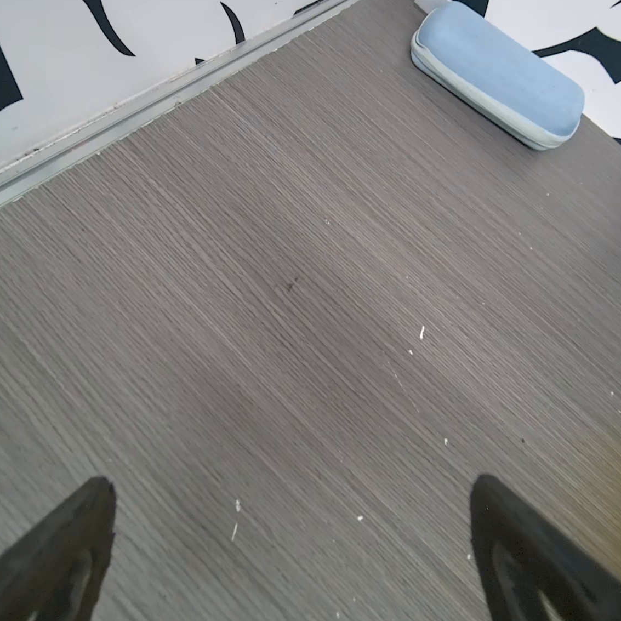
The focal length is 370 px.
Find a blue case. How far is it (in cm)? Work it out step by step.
Position in the image: (462, 51)
Edges: (422, 23), (575, 130)
Span in the image = sqrt((575 - 422)**2 + (130 - 23)**2) = 187 px
Physical span ~ 17.2 cm
Distance from the camera = focal length * physical span / span in the image = 370 * 17.2 / 187 = 34.0 cm
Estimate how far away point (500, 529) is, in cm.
8.1
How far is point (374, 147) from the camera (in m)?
0.319
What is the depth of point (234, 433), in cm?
20.5
